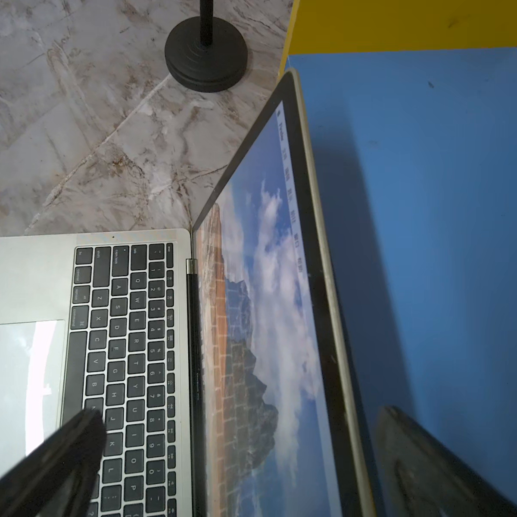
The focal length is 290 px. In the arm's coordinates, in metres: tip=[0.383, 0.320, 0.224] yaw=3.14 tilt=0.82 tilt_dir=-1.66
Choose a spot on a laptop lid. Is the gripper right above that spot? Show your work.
Laptop lid: pixel (277, 442)
Where the gripper would land: (226, 395)
Offset right in the picture ~ 0.021 m
Offset up in the picture ~ -0.015 m
Picture right, in the arm's axes = (cos(yaw), sin(yaw)) = (cos(3.14), sin(3.14)) = (-1.000, 0.002)
Picture up, in the arm's axes = (-sin(yaw), cos(yaw)) = (-0.002, -1.000)
Move = offset right * picture right + offset up * picture up = 0.021 * (-1.000, 0.002) + (-0.015) * (-0.002, -1.000) = (-0.021, 0.015) m
Goal = tip + move = (0.383, 0.320) + (-0.021, 0.015) = (0.362, 0.335) m
Distance to move = sqrt((-0.021)**2 + 0.015**2) = 0.026 m
Lined up (within 0.02 m)? 0.026 >= 0.02, so no
